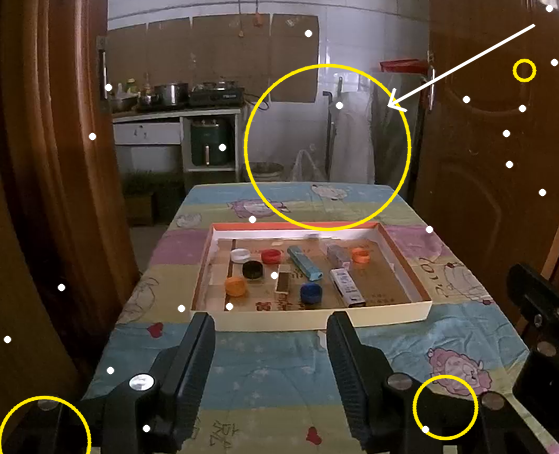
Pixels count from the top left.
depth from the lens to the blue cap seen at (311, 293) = 41.6 cm
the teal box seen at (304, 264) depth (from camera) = 47.6 cm
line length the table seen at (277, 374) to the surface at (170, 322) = 15.0 cm
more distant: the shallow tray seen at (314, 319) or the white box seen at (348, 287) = the white box
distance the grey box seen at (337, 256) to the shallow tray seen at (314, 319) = 14.2 cm
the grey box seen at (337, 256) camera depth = 48.3 cm
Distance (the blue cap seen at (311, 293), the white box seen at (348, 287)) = 5.3 cm
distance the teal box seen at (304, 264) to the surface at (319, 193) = 35.3 cm
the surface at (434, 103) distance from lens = 111.1 cm
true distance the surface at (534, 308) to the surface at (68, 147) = 39.2 cm
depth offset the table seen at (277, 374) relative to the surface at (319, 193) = -48.0 cm
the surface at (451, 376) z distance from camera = 29.8 cm
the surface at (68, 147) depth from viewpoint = 28.1 cm
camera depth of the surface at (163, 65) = 202.0 cm
